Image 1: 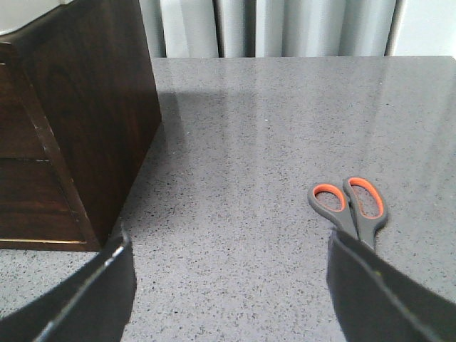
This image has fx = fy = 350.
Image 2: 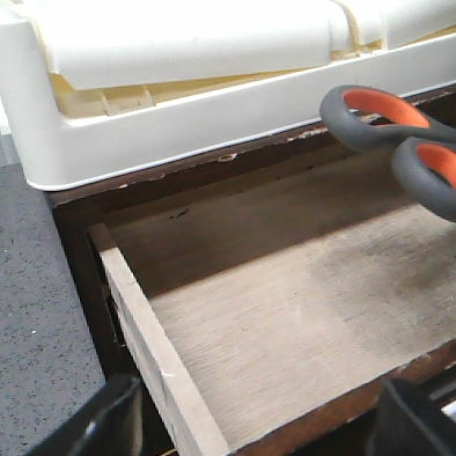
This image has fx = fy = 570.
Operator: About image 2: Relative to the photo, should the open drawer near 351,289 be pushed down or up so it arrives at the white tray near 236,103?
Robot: up
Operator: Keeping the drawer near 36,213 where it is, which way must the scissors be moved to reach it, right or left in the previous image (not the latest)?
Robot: left
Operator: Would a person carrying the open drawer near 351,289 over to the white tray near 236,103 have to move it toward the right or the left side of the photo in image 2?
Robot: left
